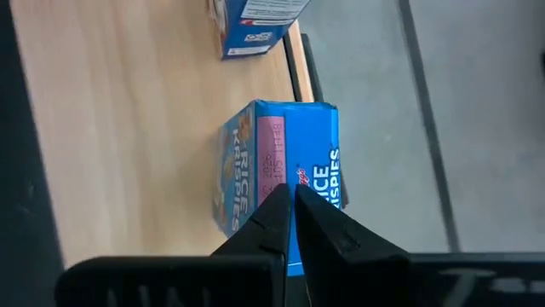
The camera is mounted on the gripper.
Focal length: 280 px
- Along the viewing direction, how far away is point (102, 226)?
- about 19.8 centimeters
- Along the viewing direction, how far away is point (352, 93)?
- about 125.8 centimeters
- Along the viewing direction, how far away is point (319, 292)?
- about 7.4 centimeters
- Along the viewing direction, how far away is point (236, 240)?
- about 6.4 centimeters
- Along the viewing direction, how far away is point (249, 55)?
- about 23.0 centimeters
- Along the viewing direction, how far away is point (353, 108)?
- about 125.4 centimeters
